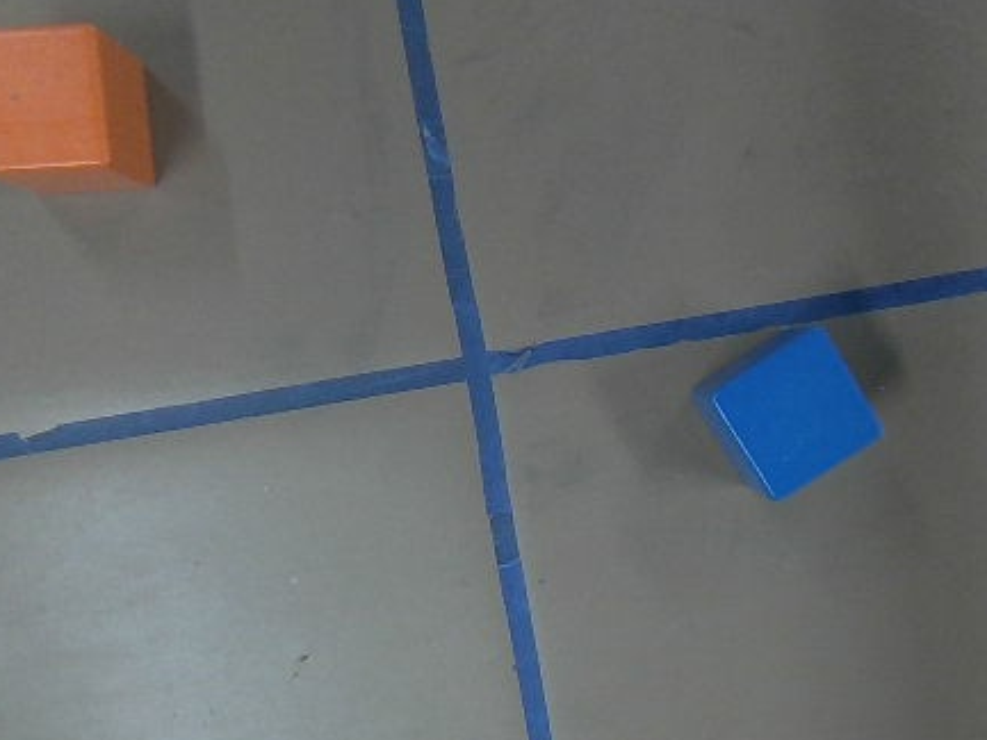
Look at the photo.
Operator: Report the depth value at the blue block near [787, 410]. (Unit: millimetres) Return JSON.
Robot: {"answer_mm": 396}
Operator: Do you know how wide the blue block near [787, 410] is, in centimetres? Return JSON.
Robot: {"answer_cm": 5.4}
